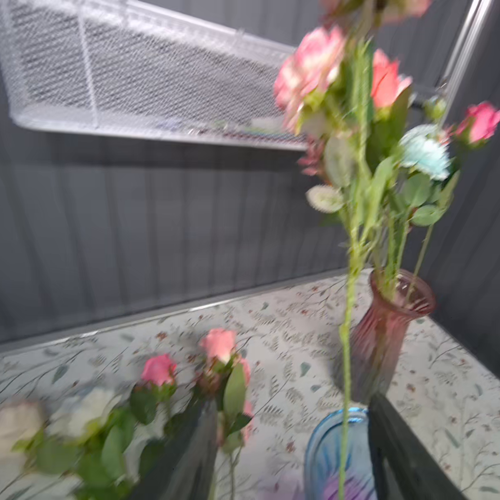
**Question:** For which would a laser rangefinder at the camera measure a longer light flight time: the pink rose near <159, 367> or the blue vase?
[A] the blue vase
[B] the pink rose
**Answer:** [B] the pink rose

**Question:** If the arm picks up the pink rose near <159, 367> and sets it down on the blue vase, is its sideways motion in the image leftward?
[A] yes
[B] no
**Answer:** [B] no

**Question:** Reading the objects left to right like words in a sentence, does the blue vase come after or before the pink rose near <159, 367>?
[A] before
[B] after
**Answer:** [B] after

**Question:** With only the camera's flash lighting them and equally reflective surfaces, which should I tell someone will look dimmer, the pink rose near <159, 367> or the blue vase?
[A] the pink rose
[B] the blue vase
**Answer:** [A] the pink rose

